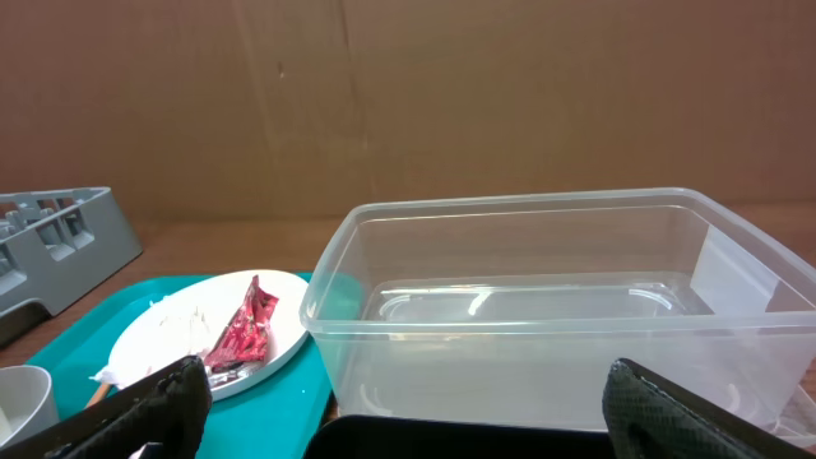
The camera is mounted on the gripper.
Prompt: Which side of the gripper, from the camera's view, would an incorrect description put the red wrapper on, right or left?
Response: right

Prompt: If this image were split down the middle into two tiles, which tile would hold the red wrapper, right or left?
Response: left

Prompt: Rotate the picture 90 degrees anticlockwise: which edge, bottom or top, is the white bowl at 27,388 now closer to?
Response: bottom

